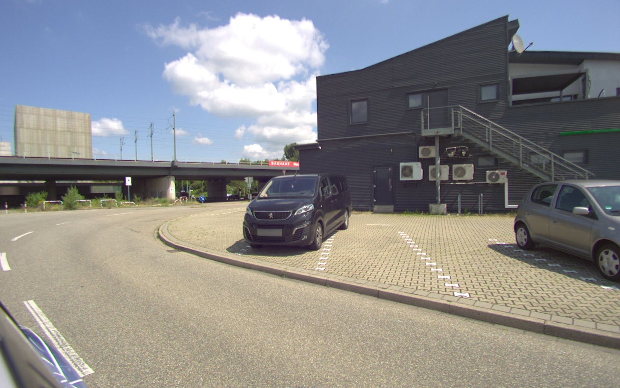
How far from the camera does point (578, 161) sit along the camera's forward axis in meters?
13.7

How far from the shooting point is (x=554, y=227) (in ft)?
20.3

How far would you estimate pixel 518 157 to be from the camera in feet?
43.5

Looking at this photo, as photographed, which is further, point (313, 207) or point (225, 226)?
point (225, 226)

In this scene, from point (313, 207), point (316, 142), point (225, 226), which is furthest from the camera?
point (316, 142)

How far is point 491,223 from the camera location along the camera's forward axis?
11196mm

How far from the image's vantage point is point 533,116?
558 inches

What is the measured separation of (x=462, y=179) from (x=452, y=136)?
207cm

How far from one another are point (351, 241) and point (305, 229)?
185 cm

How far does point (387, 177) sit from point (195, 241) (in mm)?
10448

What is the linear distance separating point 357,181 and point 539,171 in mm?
7897

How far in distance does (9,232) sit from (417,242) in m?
15.8

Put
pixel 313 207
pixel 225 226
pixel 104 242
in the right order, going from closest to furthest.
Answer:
1. pixel 313 207
2. pixel 104 242
3. pixel 225 226

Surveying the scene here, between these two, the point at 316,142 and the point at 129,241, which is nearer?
the point at 129,241

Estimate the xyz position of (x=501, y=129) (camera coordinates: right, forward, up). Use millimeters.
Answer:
(8926, 14637, 2791)

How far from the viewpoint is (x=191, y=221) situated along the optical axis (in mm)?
15711

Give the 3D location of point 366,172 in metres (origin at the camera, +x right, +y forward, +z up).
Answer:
(3.23, 16.89, 1.04)

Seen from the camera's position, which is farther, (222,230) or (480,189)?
(480,189)

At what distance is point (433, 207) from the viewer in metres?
14.7

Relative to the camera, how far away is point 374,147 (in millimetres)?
16715

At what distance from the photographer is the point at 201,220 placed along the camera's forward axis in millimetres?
16013

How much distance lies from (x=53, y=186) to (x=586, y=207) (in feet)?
250

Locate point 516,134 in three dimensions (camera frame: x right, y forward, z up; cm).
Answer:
(947, 1445, 255)
